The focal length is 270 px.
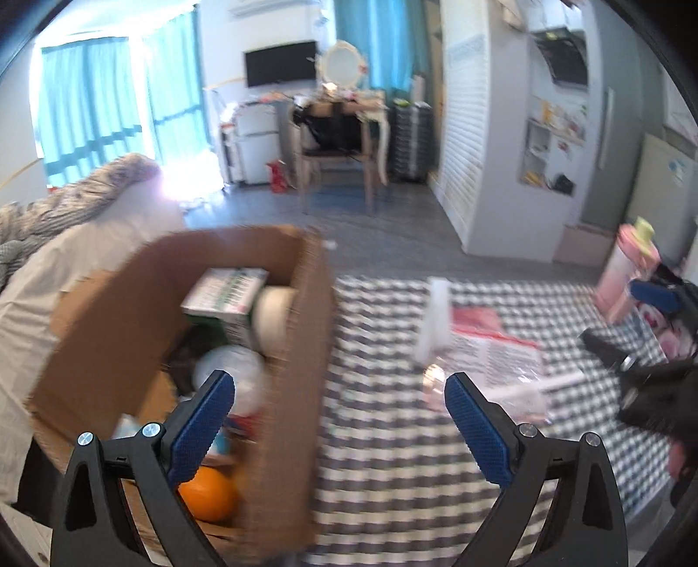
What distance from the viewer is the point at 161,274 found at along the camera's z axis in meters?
0.304

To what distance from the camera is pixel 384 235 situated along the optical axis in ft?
4.749

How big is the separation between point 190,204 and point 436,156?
7.328ft

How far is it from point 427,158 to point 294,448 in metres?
2.352

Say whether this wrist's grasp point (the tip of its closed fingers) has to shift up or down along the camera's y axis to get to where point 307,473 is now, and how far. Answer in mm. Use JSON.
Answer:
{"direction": "down", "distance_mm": 85}

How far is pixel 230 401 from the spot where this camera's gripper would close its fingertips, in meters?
0.055

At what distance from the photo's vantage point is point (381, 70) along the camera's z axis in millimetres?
1741

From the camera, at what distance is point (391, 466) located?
179mm

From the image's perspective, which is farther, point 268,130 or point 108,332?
point 268,130

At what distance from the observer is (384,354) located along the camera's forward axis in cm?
26.6

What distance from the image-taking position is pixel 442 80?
1637 mm

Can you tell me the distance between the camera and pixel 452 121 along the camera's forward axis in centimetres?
132.6

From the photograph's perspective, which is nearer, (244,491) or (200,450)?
(200,450)

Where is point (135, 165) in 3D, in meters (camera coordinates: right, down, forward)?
(-0.903, -0.594, 0.834)

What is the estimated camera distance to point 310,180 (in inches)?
87.73

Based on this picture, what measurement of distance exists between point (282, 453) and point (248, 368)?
0.100m

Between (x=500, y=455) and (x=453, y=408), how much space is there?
0.132 ft

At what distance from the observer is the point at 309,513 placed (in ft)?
0.475

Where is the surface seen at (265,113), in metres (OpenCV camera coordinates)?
(-0.623, -1.579, 1.841)

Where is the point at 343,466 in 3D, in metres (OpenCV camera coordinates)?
(0.004, 0.128, 0.178)

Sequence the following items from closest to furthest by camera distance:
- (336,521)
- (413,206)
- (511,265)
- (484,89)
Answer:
1. (336,521)
2. (484,89)
3. (511,265)
4. (413,206)

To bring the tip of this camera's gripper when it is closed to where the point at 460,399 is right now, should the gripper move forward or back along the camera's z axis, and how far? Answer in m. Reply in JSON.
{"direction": "back", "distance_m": 0.038}

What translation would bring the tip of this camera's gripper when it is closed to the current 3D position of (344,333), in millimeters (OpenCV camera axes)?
(6, 1, 146)

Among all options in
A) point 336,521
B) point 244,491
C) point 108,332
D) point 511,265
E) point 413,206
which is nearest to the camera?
point 336,521

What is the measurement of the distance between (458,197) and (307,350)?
5.087 ft

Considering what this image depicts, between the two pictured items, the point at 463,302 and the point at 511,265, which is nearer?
the point at 463,302

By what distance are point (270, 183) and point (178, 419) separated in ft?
8.400
